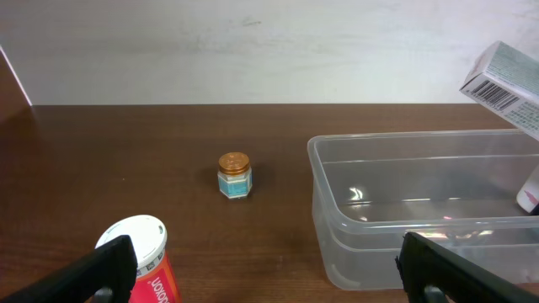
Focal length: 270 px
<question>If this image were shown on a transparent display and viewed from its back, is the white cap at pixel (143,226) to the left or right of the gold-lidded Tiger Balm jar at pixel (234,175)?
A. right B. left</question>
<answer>A.</answer>
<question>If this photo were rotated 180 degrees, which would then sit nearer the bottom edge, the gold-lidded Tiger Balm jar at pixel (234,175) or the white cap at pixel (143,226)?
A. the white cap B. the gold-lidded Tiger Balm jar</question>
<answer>B.</answer>
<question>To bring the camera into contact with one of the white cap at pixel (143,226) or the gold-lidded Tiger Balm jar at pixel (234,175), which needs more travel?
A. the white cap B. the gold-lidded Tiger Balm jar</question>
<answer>B.</answer>
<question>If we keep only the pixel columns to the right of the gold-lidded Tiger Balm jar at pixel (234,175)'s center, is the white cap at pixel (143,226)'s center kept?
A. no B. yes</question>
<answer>A.</answer>
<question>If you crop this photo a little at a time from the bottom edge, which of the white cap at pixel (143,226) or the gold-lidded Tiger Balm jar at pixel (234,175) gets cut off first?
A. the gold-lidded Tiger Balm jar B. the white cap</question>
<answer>B.</answer>
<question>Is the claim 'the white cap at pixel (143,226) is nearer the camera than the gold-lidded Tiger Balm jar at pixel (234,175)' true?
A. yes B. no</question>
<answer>A.</answer>
